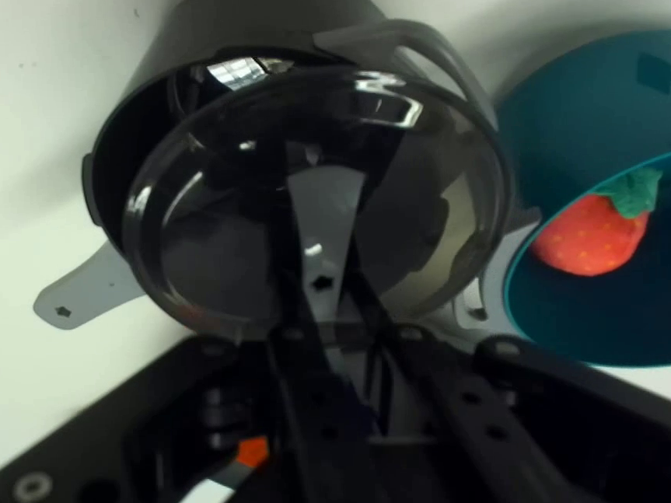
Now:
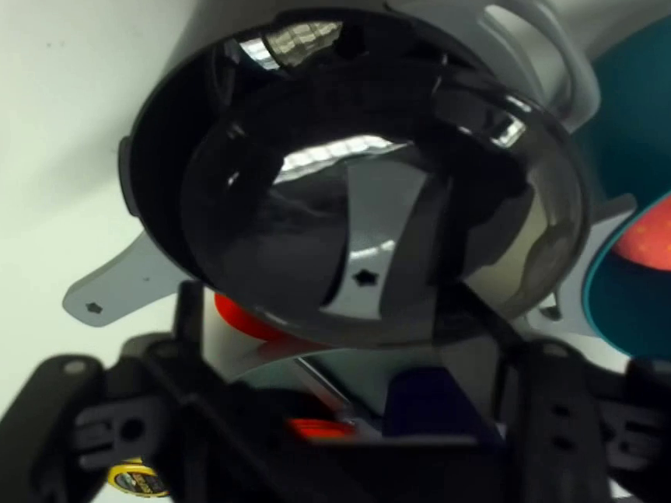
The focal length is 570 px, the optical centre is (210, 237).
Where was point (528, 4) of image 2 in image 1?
[430, 46]
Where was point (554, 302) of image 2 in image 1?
[481, 303]
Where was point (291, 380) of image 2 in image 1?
hidden
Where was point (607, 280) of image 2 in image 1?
[532, 284]
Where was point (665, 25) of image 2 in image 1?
[573, 56]
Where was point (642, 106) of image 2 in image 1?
[550, 129]
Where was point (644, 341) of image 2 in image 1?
[562, 339]
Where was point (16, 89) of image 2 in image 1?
out of view
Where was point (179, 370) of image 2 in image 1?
on the gripper
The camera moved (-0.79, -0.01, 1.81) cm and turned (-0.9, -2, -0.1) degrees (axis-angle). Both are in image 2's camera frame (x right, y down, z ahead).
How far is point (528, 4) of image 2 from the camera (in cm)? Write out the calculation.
Match in image 1: (430, 46)
Lens distortion: small
Without the rotation = (430, 46) rotated by (0.9, 2, 0.1) degrees = (455, 34)
Disparity in x = 455 − 528 = -73 px
Pixels from centre = 455 − 210 = 245 px
Depth = (focal length × move right − pixels from centre × move ahead) ÷ disparity = (570 × (-0.79) − 245 × 1.81) ÷ (-73) = (-450.3 − 443.45) ÷ (-73) = -893.75 ÷ (-73) = 12.2 cm
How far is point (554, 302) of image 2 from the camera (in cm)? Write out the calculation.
Match in image 1: (481, 303)
Lens distortion: small
Without the rotation = (481, 303) rotated by (0.9, 2, 0.1) degrees = (505, 296)
Disparity in x = 505 − 554 = -49 px
Pixels from centre = 505 − 210 = 295 px
Depth = (focal length × move right − pixels from centre × move ahead) ÷ disparity = (570 × (-0.79) − 295 × 1.81) ÷ (-49) = (-450.3 − 533.95) ÷ (-49) = -984.25 ÷ (-49) = 20.1 cm
